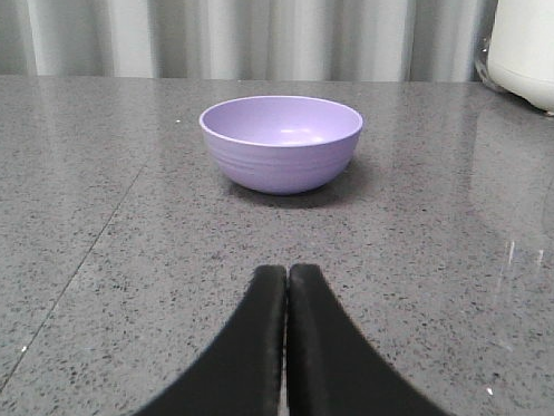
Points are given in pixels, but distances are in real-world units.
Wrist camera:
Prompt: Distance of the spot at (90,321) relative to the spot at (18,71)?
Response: Going straight from the spot at (18,71) to the spot at (90,321) covers 67.8 cm.

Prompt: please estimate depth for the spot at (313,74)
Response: The camera is separated from the spot at (313,74) by 80.8 cm.

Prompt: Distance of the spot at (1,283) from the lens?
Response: Measured from the camera, the spot at (1,283) is 34.0 cm away.

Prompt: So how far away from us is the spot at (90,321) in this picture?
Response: The picture puts the spot at (90,321) at a depth of 30.8 cm.

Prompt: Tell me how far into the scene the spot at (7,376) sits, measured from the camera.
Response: The spot at (7,376) appears at a camera distance of 27.3 cm.

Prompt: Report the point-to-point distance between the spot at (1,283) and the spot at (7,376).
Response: Measured point to point, the spot at (1,283) and the spot at (7,376) are 8.4 cm apart.

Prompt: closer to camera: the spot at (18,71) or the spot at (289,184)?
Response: Of the two, the spot at (18,71) and the spot at (289,184), the one nearest the camera is the spot at (289,184).

